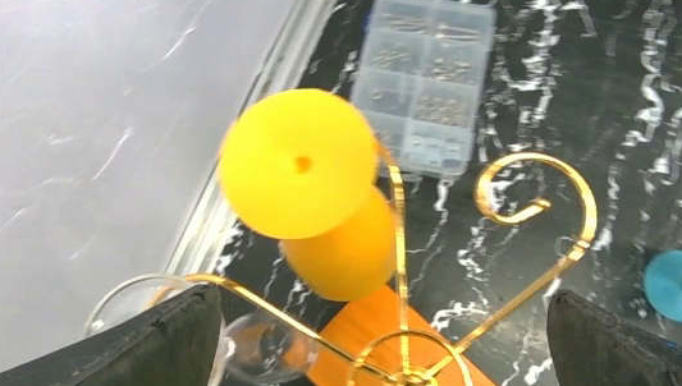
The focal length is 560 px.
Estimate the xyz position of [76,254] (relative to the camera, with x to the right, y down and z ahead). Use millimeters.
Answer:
(-233, 56, 506)

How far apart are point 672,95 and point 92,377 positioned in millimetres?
675

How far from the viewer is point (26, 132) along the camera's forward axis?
41.2 centimetres

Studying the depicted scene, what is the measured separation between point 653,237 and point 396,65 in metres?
0.33

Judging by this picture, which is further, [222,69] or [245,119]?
[222,69]

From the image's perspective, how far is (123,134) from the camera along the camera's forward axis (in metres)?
0.51

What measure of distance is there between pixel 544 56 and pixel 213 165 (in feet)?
1.36

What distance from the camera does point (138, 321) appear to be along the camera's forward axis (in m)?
0.12

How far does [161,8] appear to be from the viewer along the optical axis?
50.6cm

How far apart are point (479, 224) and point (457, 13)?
9.37 inches

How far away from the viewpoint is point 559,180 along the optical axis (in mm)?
588

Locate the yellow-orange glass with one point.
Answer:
(311, 184)

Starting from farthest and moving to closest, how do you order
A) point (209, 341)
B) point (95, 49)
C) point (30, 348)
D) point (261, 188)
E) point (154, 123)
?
point (154, 123) → point (30, 348) → point (95, 49) → point (261, 188) → point (209, 341)

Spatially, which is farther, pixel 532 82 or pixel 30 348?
pixel 532 82

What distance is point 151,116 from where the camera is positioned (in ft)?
1.78

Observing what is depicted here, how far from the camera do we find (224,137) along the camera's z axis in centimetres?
69.5

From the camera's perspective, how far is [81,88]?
448 mm

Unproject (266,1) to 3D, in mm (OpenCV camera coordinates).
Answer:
(-86, -225, 682)
